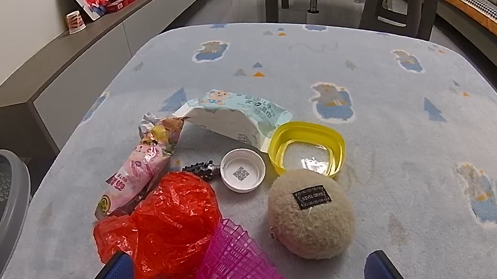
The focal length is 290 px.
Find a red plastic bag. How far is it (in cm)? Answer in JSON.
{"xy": [168, 230], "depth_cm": 18.0}
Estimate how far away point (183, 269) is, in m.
0.183
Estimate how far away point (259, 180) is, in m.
0.257
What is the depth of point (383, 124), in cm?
31.4
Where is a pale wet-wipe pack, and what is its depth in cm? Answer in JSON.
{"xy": [246, 119], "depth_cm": 27.4}
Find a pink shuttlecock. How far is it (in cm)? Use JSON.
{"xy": [236, 272], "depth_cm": 17.5}
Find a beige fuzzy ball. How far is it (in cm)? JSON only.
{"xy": [311, 213], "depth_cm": 19.2}
